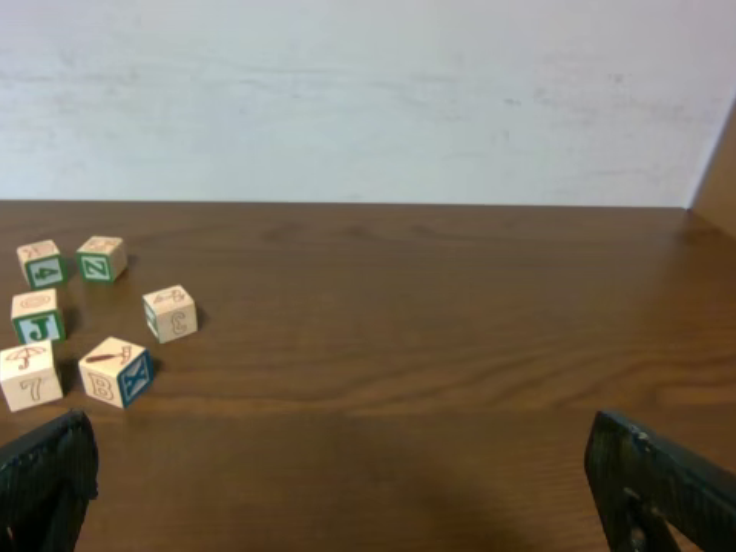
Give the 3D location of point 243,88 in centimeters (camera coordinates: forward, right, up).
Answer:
(52.6, -13.5, 20.2)

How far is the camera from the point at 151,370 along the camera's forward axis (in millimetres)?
326

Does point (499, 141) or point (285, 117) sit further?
point (499, 141)

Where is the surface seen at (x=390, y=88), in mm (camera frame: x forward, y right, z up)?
(552, 24, 208)

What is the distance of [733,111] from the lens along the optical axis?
0.635 metres

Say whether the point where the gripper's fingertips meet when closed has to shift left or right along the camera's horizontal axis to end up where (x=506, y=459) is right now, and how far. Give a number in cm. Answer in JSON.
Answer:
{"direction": "right", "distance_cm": 9.0}

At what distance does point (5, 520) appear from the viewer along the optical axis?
6.7cm

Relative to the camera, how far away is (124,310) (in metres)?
0.395

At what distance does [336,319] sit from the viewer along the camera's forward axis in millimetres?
411

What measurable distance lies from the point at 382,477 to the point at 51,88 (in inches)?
19.85

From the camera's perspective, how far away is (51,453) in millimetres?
77

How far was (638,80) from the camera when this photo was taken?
59.8 centimetres

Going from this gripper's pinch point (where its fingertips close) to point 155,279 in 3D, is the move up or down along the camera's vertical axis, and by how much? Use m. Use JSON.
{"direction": "up", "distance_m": 0.031}

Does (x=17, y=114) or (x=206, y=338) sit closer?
(x=206, y=338)

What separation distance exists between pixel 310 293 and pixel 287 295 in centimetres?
2.0

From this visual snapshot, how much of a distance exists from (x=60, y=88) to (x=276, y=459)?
0.454 meters

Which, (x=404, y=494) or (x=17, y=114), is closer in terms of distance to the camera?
(x=404, y=494)

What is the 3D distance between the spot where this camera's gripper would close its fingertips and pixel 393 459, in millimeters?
218

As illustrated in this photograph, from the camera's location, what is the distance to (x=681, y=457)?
7.7cm

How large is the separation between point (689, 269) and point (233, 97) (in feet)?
1.695

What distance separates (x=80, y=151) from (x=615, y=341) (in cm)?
56.8

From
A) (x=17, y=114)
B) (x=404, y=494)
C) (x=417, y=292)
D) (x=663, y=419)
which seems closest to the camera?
(x=404, y=494)

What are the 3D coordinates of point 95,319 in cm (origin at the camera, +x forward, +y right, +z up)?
(38.1, -21.7, -3.5)

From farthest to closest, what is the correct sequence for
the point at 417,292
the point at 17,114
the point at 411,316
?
1. the point at 17,114
2. the point at 417,292
3. the point at 411,316

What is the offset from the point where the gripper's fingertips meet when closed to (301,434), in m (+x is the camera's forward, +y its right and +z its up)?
(0.212, -0.035, -0.064)

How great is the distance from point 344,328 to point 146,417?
0.531 ft

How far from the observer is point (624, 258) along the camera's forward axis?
21.69 inches
